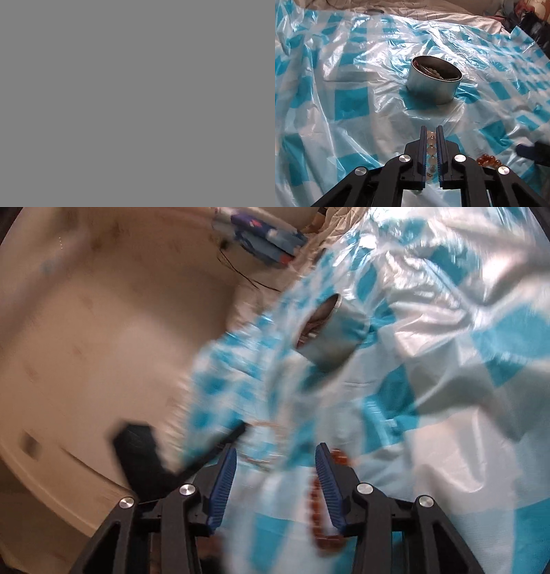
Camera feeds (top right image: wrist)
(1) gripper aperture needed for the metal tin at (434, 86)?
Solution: about 9.0 cm
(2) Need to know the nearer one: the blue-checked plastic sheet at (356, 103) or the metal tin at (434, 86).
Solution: the blue-checked plastic sheet
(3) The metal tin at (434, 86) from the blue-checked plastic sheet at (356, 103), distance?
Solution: about 12.3 cm
